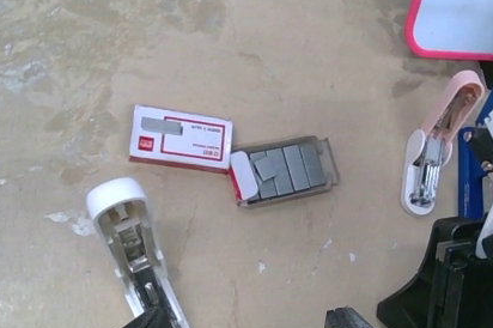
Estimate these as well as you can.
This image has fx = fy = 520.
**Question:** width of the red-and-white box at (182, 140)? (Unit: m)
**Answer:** 0.038 m

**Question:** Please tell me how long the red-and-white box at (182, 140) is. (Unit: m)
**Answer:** 0.066 m

